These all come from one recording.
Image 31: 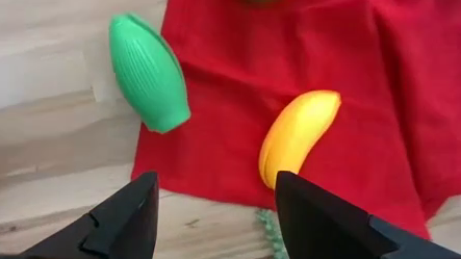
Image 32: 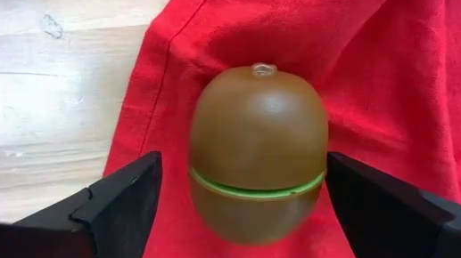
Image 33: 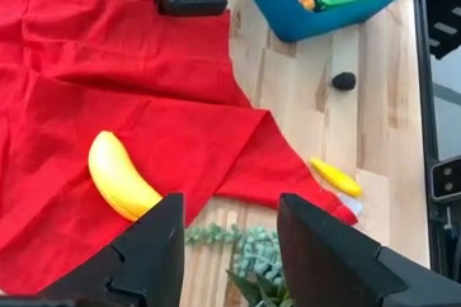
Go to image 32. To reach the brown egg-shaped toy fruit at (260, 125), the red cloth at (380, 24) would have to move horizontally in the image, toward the left.
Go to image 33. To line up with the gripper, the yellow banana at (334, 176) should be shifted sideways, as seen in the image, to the left.
